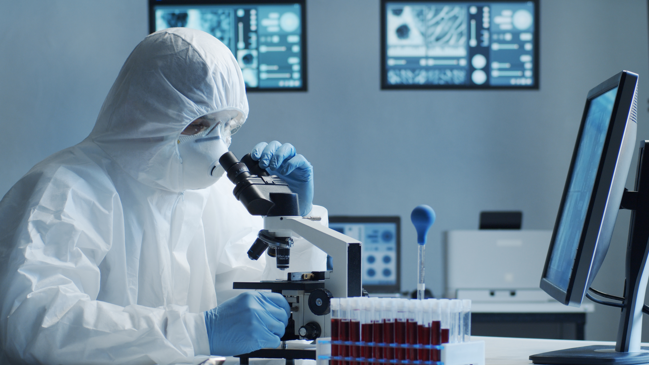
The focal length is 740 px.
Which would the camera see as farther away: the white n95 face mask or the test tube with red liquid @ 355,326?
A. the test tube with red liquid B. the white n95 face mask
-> B
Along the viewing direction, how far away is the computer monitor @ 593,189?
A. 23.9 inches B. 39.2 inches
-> B
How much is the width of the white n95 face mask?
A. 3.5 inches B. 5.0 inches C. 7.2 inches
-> B
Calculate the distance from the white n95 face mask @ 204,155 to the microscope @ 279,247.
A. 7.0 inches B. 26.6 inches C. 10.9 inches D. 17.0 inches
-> C
